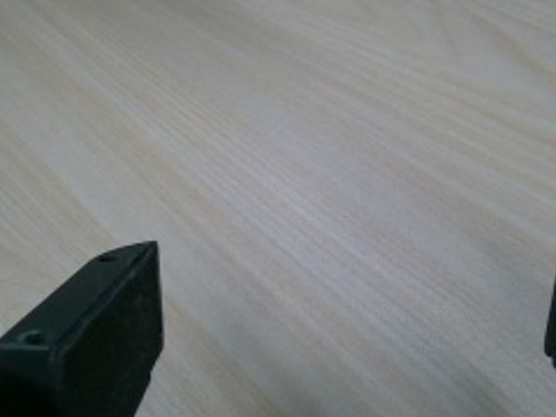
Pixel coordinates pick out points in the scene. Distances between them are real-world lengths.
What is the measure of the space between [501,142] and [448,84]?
0.098 feet

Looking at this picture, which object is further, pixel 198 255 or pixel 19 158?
pixel 19 158

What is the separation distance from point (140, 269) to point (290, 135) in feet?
0.31

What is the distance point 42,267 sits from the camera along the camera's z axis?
0.15 meters

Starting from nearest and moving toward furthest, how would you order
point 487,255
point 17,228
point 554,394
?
1. point 554,394
2. point 487,255
3. point 17,228

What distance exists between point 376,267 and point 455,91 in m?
0.07

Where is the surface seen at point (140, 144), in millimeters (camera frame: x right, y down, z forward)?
(-47, -22, 178)

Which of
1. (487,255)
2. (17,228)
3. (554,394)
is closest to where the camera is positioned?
(554,394)

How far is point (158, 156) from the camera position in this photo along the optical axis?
6.83 inches

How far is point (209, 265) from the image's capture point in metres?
0.15

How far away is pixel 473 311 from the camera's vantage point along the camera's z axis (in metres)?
0.13

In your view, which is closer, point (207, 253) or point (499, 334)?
point (499, 334)

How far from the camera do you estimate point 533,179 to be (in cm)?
14.9

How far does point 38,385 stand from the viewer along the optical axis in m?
0.06

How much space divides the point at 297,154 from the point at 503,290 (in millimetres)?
76

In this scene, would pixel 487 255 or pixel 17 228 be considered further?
pixel 17 228

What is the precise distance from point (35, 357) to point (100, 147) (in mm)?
129

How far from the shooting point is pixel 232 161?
0.551 feet

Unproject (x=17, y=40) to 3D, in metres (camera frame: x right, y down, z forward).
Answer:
(-0.109, -0.070, 0.220)

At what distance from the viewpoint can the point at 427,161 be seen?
0.517 feet

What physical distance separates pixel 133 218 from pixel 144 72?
67 millimetres

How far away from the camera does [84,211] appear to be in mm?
164

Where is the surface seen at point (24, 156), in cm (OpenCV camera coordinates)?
(-8.8, -1.8, 18.2)
